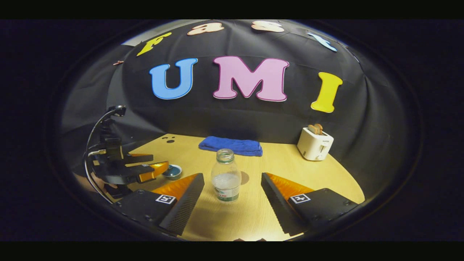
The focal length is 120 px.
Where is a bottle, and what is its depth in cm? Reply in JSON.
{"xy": [226, 174], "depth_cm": 20.3}
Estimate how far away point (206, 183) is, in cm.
34.1
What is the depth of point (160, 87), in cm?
51.6
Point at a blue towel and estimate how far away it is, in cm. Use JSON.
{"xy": [247, 148], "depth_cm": 57.5}
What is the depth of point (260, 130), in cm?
63.8
